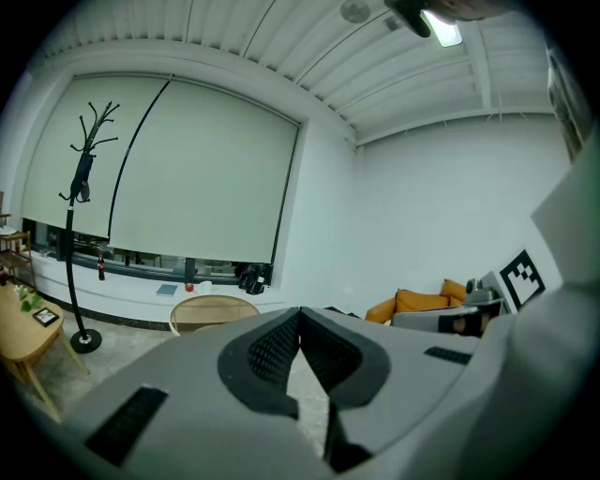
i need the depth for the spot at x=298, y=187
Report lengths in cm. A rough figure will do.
152 cm.
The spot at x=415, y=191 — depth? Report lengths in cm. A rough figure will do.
138 cm.
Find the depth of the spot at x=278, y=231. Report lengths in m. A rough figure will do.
1.69 m.
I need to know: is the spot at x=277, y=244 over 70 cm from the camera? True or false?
True.
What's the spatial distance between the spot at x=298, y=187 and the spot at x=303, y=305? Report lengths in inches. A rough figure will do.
56 in.
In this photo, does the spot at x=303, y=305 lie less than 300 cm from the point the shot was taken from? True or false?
True.
